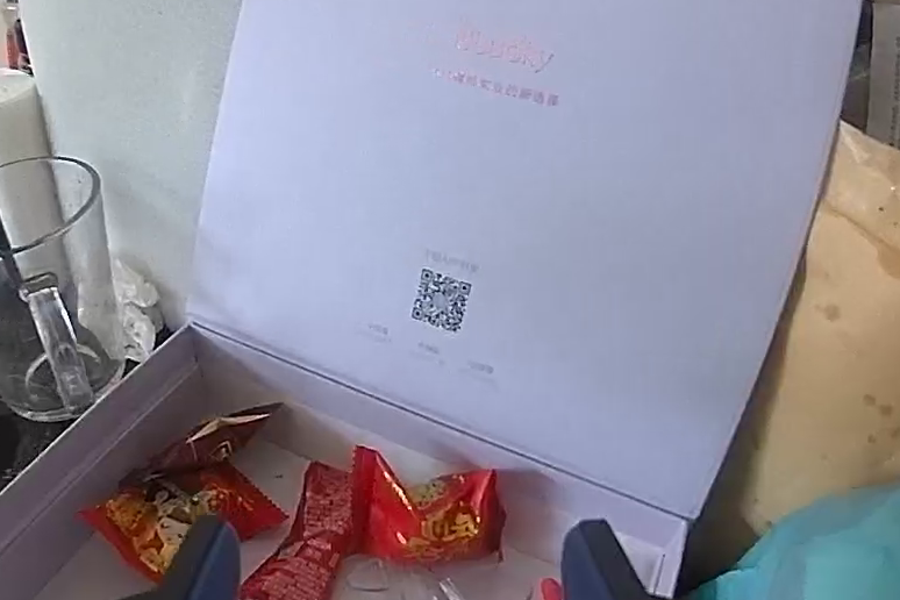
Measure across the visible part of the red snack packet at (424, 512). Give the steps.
Actual span ≈ 5.8 cm
Edge pixels: (353, 500), (502, 526)
Span in pixels = √((502 − 353)² + (526 − 500)²) = 151 px
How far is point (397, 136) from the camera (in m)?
0.25
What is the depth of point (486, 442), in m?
0.26
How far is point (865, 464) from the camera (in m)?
0.20
